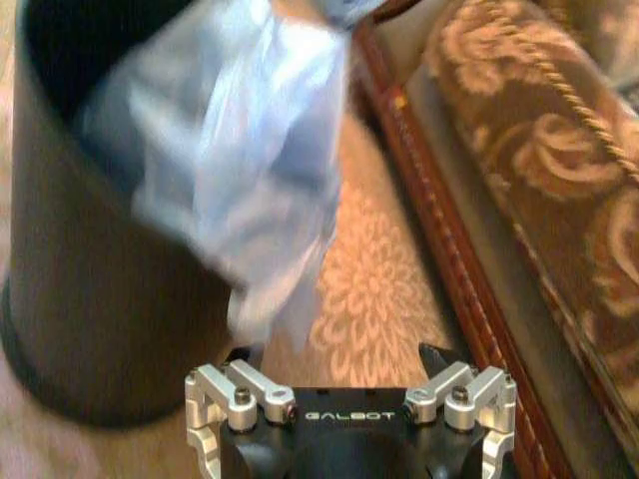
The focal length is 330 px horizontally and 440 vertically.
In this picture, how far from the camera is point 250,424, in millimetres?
Close to 116 mm.
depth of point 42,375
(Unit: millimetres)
Roughly 286 mm.
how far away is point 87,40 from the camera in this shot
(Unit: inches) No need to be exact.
I'd estimate 9 in.
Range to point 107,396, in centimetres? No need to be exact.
Approximately 28 cm.
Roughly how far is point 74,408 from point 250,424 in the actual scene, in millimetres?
Best guess: 281 mm.
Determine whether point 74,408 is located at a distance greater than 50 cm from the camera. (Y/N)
N
